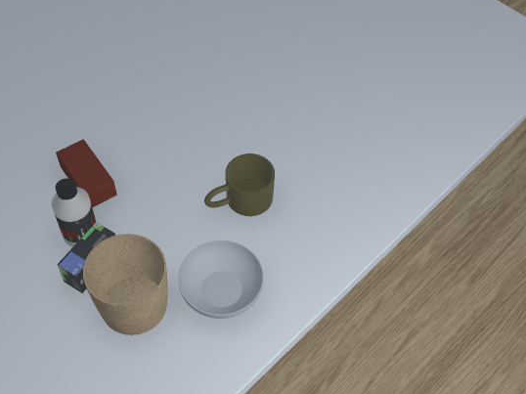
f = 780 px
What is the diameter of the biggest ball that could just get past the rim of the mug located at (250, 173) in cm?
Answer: Approx. 7 cm.
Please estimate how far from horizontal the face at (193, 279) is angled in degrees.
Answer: Approx. 34°.
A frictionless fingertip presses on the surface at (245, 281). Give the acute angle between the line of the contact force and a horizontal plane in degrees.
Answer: Approx. 63°.
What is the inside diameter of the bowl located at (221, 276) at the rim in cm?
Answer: Approx. 12 cm.
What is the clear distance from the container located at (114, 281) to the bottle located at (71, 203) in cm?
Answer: Approx. 8 cm.
